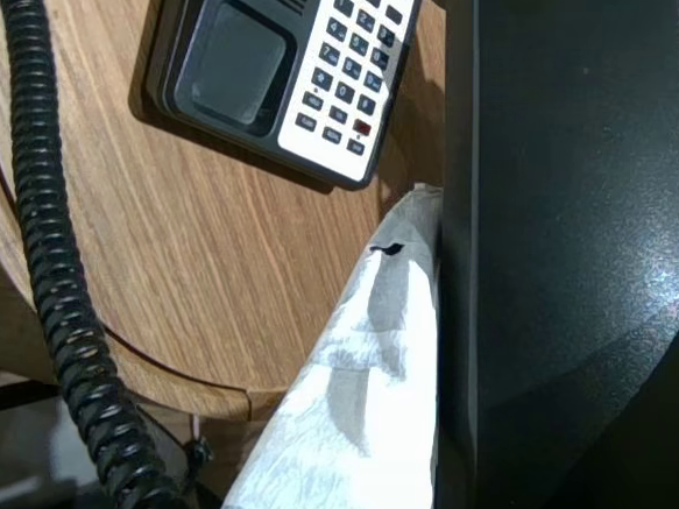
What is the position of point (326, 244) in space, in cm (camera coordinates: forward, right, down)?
(50.8, -0.6, -0.7)

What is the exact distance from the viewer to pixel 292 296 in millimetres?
486

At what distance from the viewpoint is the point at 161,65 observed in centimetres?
39.1

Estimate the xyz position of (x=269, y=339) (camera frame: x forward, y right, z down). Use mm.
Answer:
(473, -39, 51)

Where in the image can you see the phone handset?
(561,57)

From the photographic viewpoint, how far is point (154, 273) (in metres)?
0.414

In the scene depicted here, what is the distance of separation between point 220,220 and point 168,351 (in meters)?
0.077

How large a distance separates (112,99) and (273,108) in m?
0.079

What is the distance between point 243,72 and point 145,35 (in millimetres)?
50

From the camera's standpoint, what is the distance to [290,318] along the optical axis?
19.14 inches

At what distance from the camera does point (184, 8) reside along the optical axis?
0.388 m

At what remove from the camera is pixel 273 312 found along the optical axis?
474mm

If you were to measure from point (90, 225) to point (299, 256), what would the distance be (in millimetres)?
139

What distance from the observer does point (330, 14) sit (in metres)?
0.439

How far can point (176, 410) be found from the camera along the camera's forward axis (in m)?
0.418
